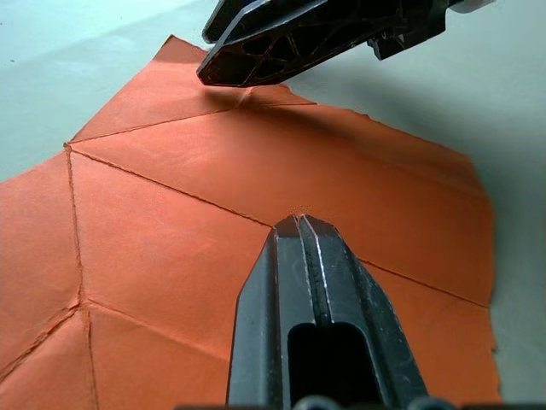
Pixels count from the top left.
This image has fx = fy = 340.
| closer to viewer the spot at pixel [79, 108] vs the spot at pixel [514, 307] | the spot at pixel [514, 307] |
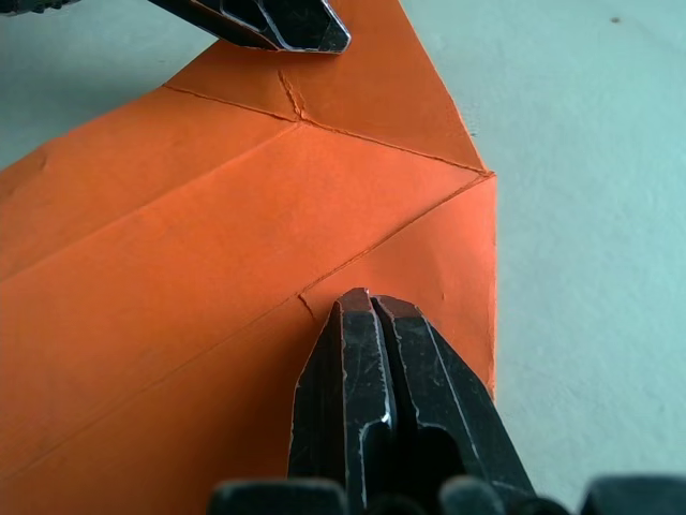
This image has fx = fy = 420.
| closer to viewer the spot at pixel [550, 185] vs the spot at pixel [55, 343] | the spot at pixel [55, 343] |
